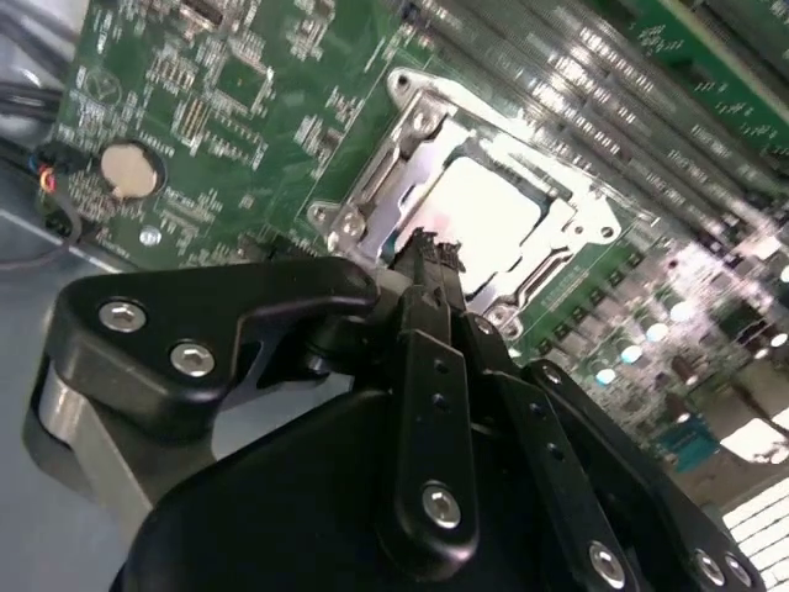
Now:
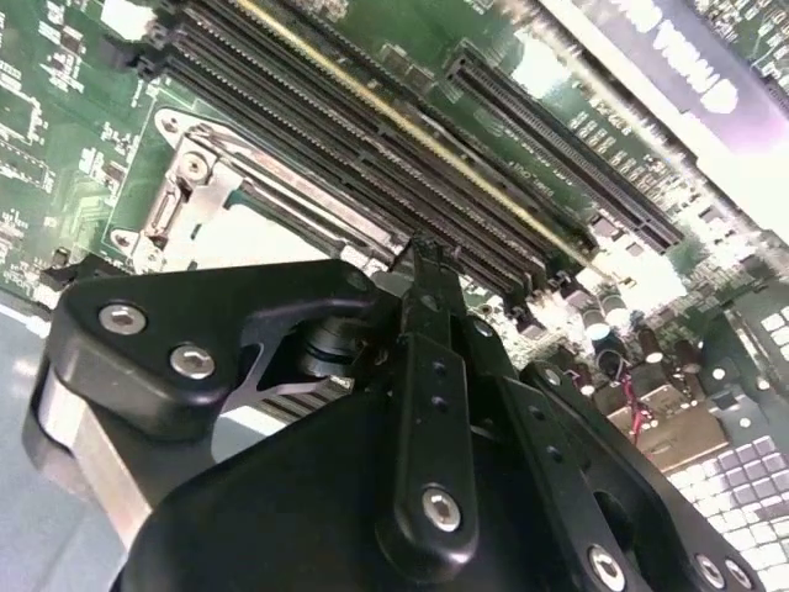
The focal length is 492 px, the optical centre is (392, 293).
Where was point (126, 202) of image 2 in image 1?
[332, 173]
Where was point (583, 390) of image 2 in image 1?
[781, 339]
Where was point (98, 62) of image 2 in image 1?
[343, 27]
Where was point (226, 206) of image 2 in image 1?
[446, 164]
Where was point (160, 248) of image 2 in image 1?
[365, 217]
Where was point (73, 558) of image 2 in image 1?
hidden
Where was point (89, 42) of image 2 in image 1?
[339, 8]
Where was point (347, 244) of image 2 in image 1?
[556, 196]
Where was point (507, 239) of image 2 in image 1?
[711, 181]
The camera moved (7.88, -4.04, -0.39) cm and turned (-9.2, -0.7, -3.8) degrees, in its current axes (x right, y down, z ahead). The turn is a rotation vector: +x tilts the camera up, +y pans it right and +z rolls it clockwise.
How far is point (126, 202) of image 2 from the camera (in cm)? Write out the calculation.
Match in image 1: (332, 173)
Lens distortion: small
Corrected for the turn = (332, 173) rotated by (9.2, 0.7, 3.8) degrees = (346, 82)
Shift in x = 346 - 126 = 220 px
Pixels from centre = 346 - 392 = -46 px
Depth = (focal length * move right - pixels from centre * move ahead) / shift = (492 * 7.88 - (-46) * (-0.39)) / 220 = (3876.96 - 17.94) / 220 = 3859.02 / 220 = 17.5 cm
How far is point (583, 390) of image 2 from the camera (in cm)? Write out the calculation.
Match in image 1: (781, 339)
Lens distortion: small
Corrected for the turn = (781, 339) rotated by (9.2, 0.7, 3.8) degrees = (787, 286)
Shift in x = 787 - 583 = 204 px
Pixels from centre = 787 - 392 = 395 px
Depth = (focal length * move right - pixels from centre * move ahead) / shift = (492 * 7.88 - 395 * (-0.39)) / 204 = (3876.96 - (-154.05)) / 204 = 4031.01 / 204 = 19.8 cm
